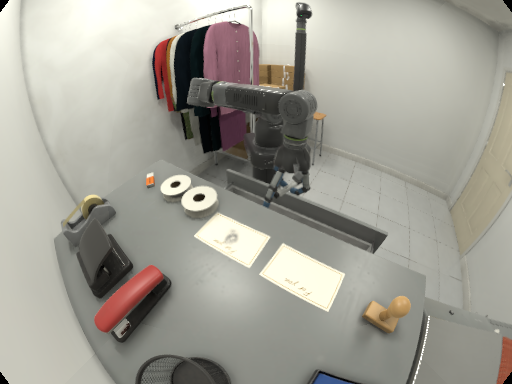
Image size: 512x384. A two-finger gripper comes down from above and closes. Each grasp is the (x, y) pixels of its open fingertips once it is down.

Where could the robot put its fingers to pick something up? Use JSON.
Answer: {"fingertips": [[379, 330], [403, 292]]}

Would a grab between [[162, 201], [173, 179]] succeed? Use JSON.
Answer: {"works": true}

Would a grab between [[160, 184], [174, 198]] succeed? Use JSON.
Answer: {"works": false, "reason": "finger_hits_object"}

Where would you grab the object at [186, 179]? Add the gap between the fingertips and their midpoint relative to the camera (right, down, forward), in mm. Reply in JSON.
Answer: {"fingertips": [[161, 195], [194, 184]], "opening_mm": 90, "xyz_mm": [-196, -5, 443]}

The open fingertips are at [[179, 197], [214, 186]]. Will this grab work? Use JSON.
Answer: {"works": false, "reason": "slips"}

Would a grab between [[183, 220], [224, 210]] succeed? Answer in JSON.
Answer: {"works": false, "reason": "slips"}

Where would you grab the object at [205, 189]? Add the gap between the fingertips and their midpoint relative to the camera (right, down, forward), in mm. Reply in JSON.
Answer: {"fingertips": [[181, 209], [219, 198]], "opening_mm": 90, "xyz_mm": [-124, 26, 406]}

